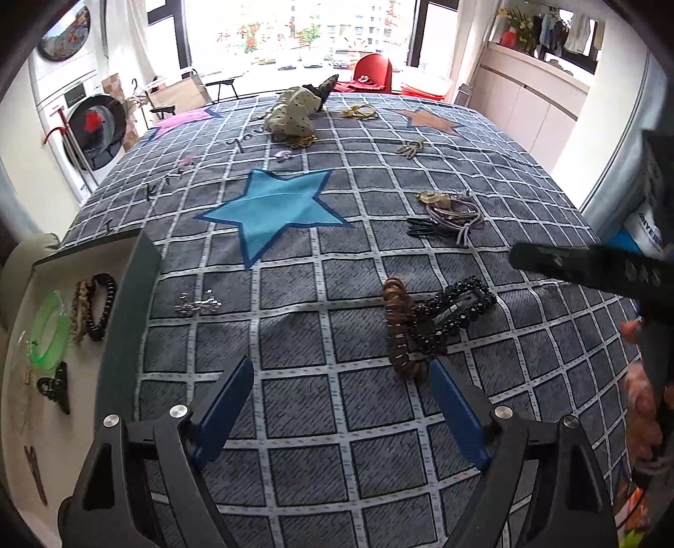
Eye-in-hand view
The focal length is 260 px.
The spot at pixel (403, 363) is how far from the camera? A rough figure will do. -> Roughly 13 cm.
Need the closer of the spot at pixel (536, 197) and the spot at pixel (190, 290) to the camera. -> The spot at pixel (190, 290).
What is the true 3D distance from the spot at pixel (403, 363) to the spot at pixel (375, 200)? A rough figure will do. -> Roughly 15 cm.
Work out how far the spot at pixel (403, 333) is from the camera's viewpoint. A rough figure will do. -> Roughly 13 cm.
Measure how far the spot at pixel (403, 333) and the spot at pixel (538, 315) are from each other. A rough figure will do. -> Roughly 13 cm.
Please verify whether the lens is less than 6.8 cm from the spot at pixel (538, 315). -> No.
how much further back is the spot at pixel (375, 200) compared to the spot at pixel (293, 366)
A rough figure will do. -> Roughly 8 cm.
